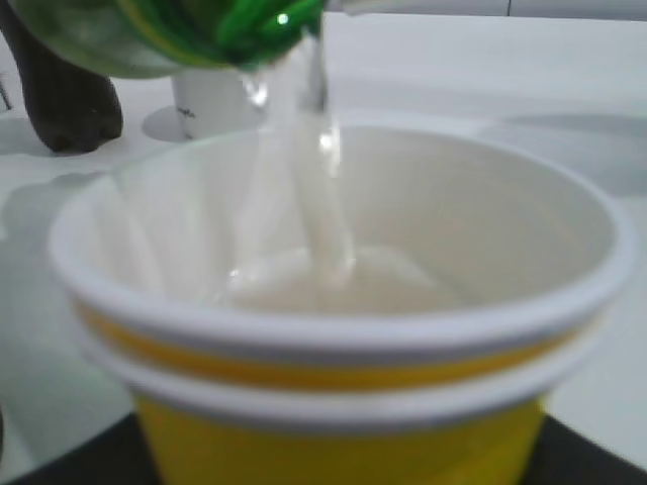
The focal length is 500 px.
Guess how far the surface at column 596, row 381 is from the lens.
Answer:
177 mm
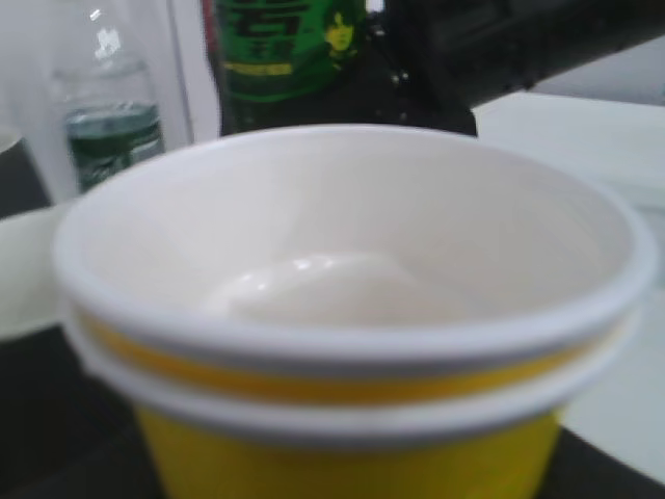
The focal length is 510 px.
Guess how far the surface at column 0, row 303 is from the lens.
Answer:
181 mm
